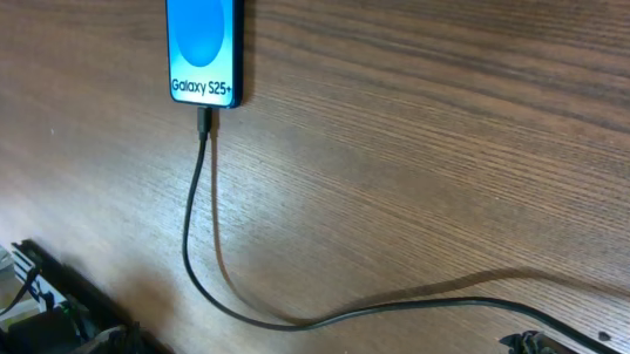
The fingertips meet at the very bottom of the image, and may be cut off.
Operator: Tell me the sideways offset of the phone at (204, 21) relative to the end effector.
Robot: 8 cm left
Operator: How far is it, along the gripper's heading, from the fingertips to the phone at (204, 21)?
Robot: 23 cm
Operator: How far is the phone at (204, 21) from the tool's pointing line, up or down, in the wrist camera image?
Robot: 8 cm up
